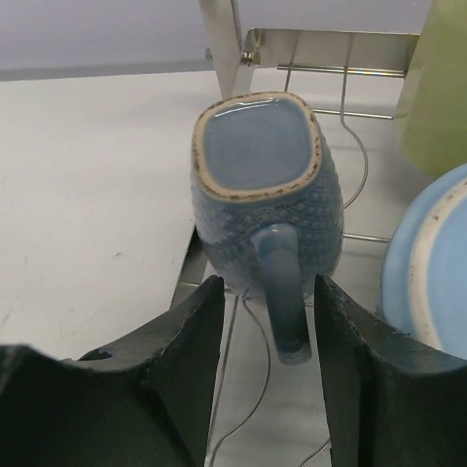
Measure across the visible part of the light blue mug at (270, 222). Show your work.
Actual size ≈ 8.5 cm
Edge pixels: (252, 93), (290, 363)
Apparent size = sqrt((290 - 252)^2 + (363 - 93)^2) = 273 px
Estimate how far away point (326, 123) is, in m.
0.29
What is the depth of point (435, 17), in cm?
15.2
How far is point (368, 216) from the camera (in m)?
0.25
